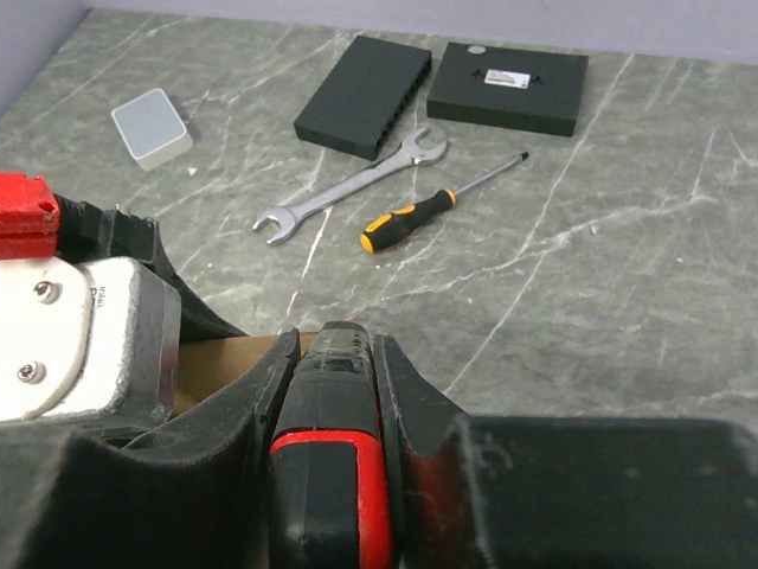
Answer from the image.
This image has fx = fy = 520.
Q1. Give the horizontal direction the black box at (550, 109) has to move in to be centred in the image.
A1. Left

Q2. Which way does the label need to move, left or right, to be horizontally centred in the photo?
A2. Left

